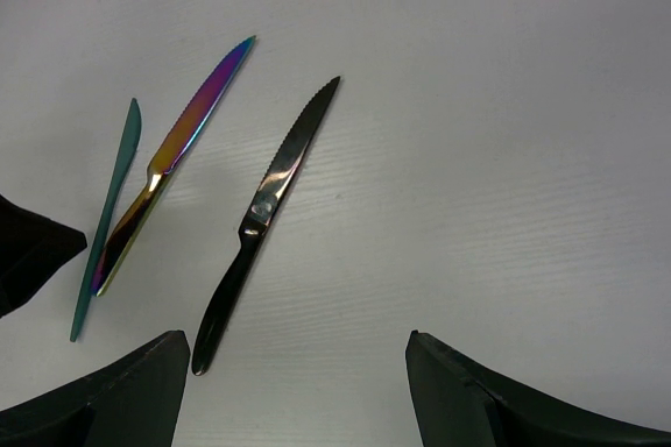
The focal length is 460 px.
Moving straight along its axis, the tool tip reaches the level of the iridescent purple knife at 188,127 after 206 mm.
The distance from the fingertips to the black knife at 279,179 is 171 mm.
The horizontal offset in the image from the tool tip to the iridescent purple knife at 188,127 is 76 mm left.
